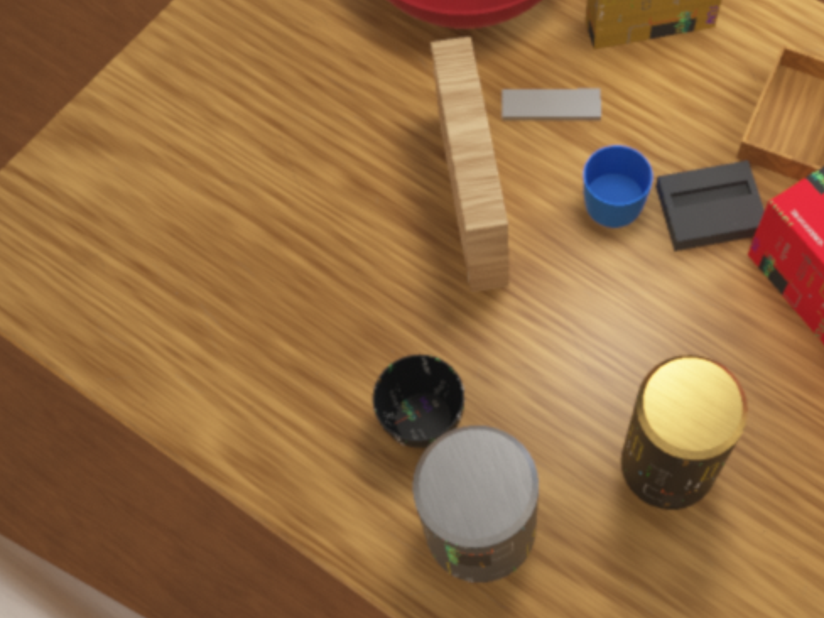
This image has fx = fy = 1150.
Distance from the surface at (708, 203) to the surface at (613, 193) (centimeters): 7
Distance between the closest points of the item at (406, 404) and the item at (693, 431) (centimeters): 11
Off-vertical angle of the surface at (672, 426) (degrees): 90
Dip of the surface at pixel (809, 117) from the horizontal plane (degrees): 0
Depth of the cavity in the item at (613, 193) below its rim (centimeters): 3
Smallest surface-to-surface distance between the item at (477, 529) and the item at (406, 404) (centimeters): 2
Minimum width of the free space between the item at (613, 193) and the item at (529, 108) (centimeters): 5
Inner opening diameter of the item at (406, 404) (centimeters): 6
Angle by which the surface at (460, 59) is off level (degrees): 0
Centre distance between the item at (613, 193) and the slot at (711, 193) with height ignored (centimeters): 7
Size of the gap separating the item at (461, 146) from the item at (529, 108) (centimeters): 2
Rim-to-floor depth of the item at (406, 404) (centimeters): 4
